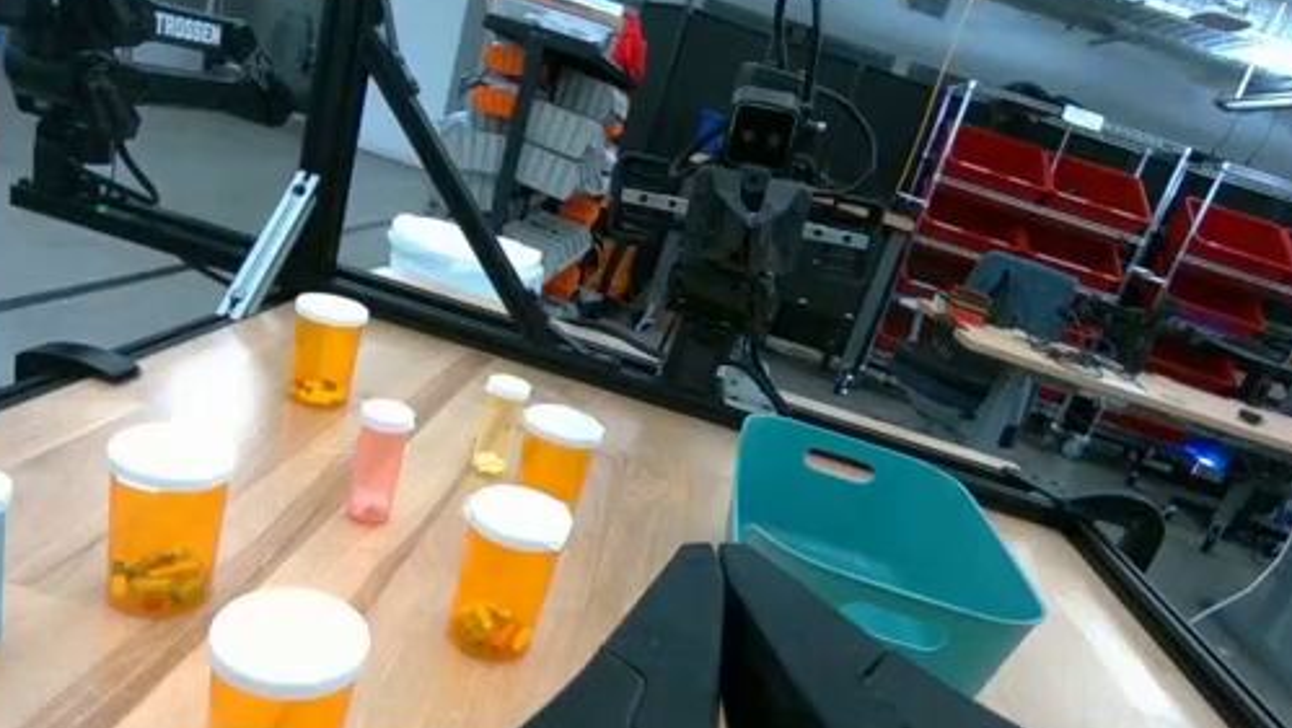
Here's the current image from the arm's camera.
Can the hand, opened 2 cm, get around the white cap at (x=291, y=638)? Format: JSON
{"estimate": false}
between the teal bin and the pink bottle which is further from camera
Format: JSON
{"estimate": "teal bin"}
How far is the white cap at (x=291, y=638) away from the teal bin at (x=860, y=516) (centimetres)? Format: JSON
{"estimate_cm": 39.7}
